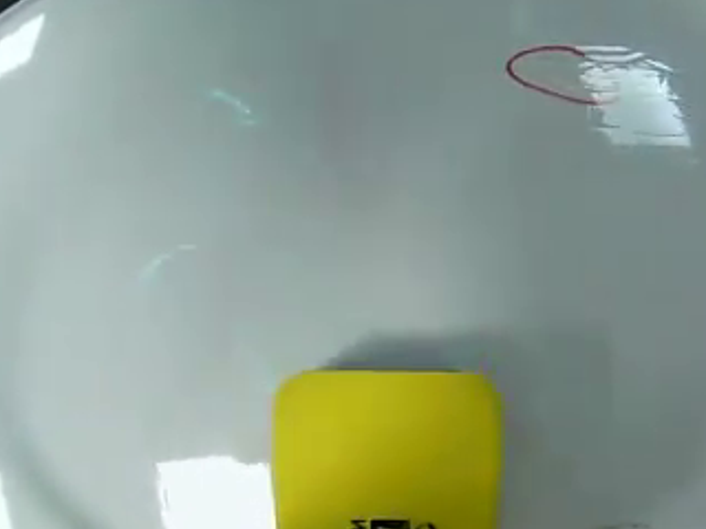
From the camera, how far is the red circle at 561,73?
14.1 centimetres from the camera.
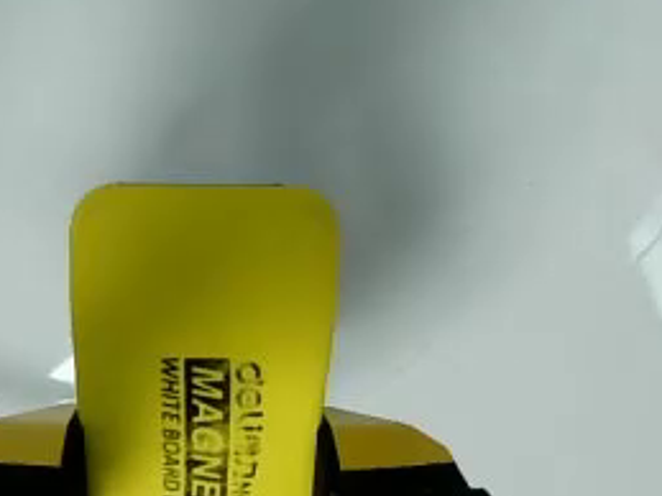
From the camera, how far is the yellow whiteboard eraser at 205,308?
8.7 centimetres from the camera.
